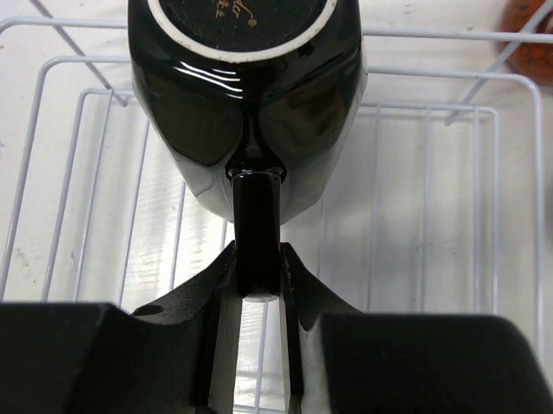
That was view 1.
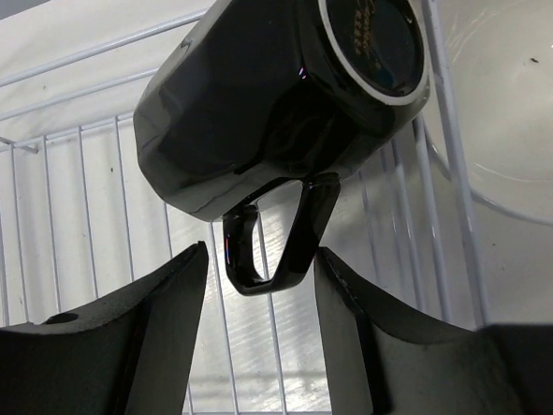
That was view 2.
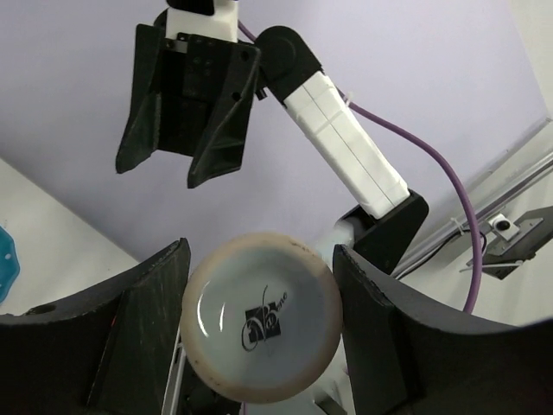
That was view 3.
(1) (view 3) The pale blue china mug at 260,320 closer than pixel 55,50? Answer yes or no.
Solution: Yes
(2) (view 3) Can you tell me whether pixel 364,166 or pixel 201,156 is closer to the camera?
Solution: pixel 201,156
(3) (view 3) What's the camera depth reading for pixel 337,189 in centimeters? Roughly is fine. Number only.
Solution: 73
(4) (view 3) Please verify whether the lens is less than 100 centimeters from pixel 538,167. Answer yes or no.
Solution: Yes
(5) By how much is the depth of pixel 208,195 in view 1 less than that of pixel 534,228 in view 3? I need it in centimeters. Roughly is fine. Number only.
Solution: 55
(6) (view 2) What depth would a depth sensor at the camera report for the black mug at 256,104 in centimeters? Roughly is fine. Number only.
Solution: 10
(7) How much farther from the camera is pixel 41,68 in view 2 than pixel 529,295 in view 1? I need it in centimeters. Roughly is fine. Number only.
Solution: 7
